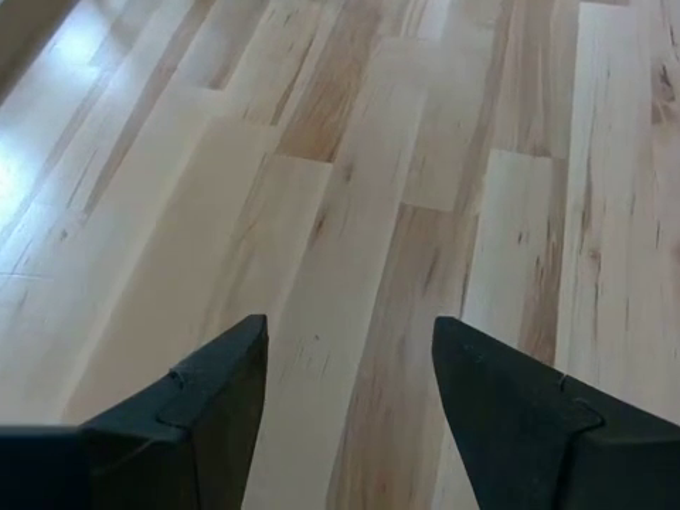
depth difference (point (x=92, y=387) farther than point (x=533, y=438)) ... 6.0 inches
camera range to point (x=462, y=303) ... 9.1 inches
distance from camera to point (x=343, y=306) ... 9.2 inches
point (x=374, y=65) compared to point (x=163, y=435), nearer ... point (x=163, y=435)
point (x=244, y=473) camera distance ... 3.3 inches
